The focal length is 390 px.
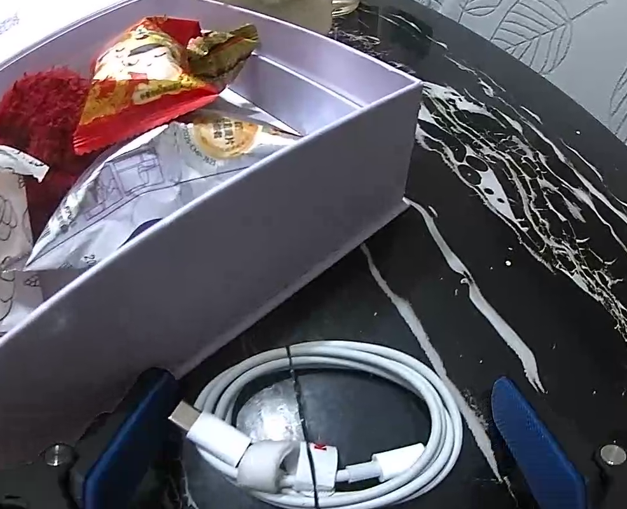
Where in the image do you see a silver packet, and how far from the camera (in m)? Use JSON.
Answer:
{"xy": [161, 185], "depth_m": 0.115}

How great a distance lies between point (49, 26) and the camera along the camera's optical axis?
18.2 centimetres

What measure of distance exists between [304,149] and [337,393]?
0.235 ft

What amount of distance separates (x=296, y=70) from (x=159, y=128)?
0.245 ft

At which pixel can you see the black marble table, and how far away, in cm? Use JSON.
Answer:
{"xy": [555, 274], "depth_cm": 13.6}

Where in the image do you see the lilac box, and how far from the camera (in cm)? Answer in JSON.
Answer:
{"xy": [205, 262], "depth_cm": 9.5}

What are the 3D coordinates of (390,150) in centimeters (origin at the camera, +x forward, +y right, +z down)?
(12.2, 2.5, -3.4)

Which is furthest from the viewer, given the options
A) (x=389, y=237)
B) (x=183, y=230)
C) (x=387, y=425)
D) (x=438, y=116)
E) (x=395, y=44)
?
(x=395, y=44)

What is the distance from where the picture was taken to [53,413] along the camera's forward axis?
8.3 centimetres

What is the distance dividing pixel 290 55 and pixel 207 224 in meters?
0.108

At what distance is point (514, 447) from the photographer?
8.6 centimetres

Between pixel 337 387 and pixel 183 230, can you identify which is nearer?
pixel 183 230

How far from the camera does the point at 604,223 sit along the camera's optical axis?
15.1cm

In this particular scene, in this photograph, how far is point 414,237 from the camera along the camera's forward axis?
14.8 centimetres

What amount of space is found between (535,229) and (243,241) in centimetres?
12.5

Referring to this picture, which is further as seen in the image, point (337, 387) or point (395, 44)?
point (395, 44)

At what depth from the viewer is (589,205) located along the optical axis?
0.159 m

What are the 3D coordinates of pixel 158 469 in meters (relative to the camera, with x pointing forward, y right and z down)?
(0.099, -0.048, 0.065)

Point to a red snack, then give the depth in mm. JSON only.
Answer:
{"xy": [142, 83], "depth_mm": 108}

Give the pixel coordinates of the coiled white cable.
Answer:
(333,433)

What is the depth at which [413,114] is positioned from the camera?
0.389 feet

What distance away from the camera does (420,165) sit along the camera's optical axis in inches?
6.86
